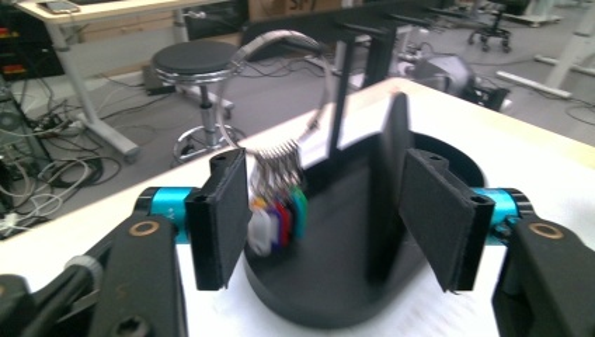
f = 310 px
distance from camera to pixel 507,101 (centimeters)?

195.8

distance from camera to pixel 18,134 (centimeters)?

118.2

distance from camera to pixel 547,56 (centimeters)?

273.6

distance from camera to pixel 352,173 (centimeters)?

38.2

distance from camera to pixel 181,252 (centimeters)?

28.3

